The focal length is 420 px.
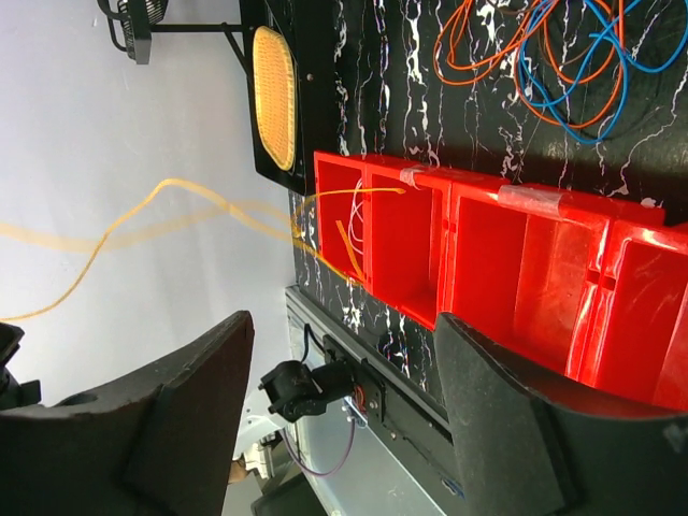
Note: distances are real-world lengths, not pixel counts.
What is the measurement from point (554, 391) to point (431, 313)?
0.37 meters

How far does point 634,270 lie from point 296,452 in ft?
3.69

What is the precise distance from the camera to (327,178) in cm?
51.6

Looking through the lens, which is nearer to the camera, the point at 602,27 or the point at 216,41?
the point at 602,27

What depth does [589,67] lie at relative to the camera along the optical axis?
0.28m

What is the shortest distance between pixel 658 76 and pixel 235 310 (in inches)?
32.80

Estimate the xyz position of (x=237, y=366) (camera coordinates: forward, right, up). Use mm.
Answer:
(124, -33, -30)

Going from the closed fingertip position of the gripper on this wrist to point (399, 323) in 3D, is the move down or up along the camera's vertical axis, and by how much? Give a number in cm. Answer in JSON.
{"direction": "down", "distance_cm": 6.2}

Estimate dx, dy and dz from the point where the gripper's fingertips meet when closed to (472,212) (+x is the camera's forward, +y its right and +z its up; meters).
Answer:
(0.167, 0.095, 0.057)

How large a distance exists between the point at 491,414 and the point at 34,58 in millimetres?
821

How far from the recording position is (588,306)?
9.28 inches

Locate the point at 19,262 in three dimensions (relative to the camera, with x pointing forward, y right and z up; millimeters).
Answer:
(713, -562, 0)

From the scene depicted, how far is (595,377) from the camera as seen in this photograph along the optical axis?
241mm

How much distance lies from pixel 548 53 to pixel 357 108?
293mm

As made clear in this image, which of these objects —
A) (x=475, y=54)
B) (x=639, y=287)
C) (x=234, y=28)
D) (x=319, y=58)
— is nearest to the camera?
(x=639, y=287)

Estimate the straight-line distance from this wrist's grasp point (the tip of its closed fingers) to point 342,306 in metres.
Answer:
0.57

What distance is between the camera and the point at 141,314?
2.742ft

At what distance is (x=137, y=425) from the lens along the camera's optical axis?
66 millimetres

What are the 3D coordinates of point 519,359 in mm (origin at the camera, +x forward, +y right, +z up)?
(97, 40, -22)

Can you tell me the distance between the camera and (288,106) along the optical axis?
1.971ft

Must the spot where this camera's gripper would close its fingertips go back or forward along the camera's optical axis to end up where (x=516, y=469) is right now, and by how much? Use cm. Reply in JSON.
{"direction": "back", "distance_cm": 7.3}

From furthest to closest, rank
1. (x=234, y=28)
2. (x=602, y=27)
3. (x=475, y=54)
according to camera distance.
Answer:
(x=234, y=28) → (x=475, y=54) → (x=602, y=27)

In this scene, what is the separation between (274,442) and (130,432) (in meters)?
1.72

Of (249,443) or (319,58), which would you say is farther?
(249,443)

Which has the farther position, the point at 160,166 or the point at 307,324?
the point at 307,324

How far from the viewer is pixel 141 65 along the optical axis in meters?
0.70

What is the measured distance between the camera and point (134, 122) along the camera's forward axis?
72.2cm
